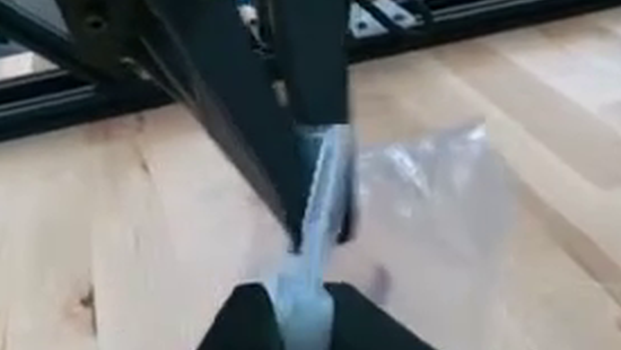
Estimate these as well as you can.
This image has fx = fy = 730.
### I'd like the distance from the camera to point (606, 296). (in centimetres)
32.6

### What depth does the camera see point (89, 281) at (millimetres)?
368

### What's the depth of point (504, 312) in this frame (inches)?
12.8

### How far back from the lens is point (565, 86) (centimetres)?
50.2

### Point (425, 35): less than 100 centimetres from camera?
Yes.

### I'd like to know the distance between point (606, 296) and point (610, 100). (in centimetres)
19.2

